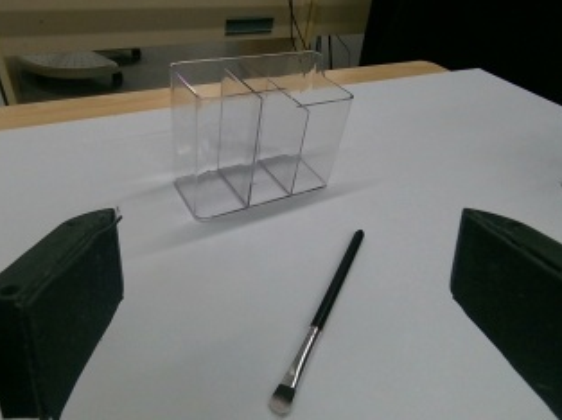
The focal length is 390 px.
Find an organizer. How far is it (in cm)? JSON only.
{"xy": [261, 110], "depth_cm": 25.7}
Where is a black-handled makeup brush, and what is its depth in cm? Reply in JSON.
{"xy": [281, 399], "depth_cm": 19.8}
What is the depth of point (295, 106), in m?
0.269
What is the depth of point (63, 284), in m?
0.069
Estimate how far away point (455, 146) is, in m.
0.432
